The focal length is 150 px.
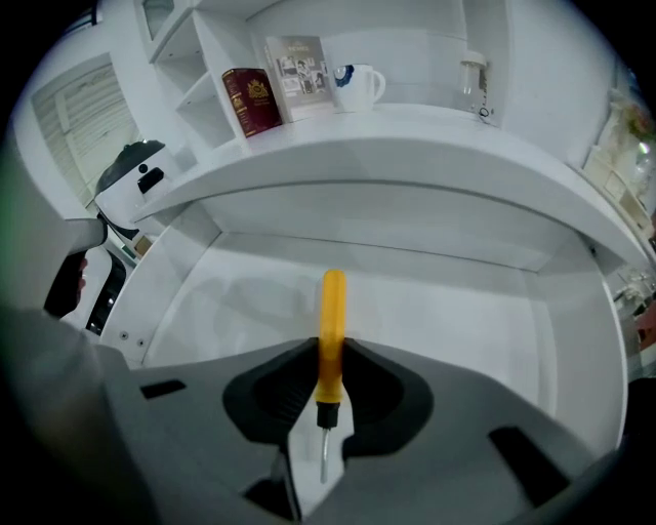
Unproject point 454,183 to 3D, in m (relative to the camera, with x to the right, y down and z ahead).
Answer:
(0.041, -0.026, 0.040)

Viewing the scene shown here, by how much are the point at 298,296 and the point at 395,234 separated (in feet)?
0.397

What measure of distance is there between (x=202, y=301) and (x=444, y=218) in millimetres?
302

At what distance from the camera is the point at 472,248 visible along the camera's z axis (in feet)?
0.429

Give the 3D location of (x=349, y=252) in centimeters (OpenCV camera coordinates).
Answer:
(2.1, -1.0, 18.2)

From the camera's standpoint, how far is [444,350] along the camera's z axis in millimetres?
105

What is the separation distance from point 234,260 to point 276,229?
8.1 centimetres

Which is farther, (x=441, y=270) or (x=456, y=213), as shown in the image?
(x=441, y=270)

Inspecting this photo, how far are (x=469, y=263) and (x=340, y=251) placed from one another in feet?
0.508

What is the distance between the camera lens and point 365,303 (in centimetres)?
14.4

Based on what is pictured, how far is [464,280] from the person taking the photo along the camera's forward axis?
134mm

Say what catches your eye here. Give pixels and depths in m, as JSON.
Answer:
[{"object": "screwdriver", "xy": [331, 326], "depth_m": 0.108}]

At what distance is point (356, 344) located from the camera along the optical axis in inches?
3.83

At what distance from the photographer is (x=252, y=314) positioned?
0.155 metres

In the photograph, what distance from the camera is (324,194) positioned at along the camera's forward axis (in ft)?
0.462

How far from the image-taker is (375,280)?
15.5 cm

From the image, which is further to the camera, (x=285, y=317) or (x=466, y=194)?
(x=285, y=317)

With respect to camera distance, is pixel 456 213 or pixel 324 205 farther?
pixel 324 205
